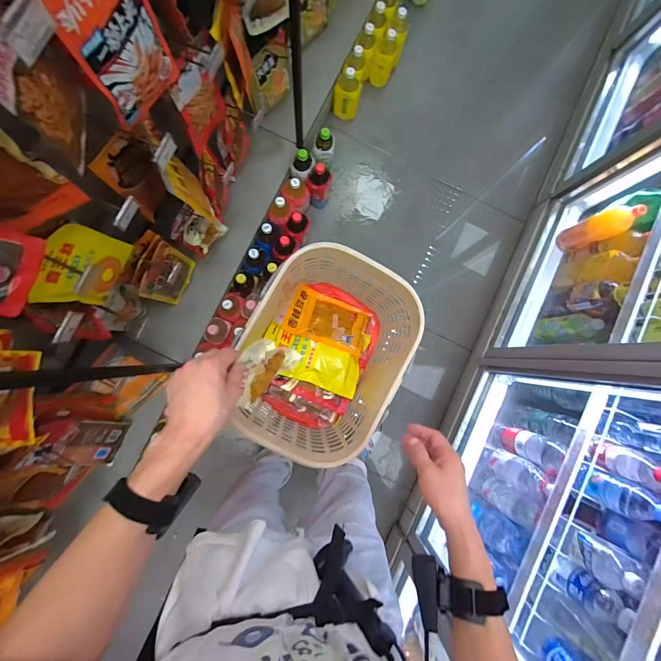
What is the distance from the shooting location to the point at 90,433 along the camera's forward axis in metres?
1.005

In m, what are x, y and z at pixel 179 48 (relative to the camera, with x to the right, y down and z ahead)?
(-0.296, -0.552, 0.653)

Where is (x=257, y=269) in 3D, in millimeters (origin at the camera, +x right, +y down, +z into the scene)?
(-251, -209, 1142)

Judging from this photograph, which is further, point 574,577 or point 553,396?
point 553,396

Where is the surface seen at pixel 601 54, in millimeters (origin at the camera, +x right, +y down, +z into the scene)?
(1090, -1108, 1339)

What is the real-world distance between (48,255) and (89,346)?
59.2 centimetres

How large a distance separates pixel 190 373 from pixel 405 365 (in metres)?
0.392

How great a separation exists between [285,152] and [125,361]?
87.9 cm

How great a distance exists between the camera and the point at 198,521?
47.07 inches

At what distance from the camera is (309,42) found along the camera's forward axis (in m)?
1.209

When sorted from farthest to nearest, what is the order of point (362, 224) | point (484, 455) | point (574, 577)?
point (362, 224), point (484, 455), point (574, 577)

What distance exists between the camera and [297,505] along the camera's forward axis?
4.004 feet

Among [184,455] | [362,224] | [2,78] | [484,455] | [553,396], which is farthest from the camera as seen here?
[362,224]

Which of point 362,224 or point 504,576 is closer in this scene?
point 504,576

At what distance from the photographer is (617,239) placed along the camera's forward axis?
104.4cm

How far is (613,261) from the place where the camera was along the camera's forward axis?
99.9 centimetres

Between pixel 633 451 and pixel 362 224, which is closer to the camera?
pixel 633 451

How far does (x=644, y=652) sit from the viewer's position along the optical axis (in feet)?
1.777

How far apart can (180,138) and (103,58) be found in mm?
568

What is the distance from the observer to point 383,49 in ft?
3.985

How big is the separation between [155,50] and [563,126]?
5.076 feet

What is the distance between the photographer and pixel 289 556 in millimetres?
496

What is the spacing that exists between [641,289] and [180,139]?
1350 millimetres
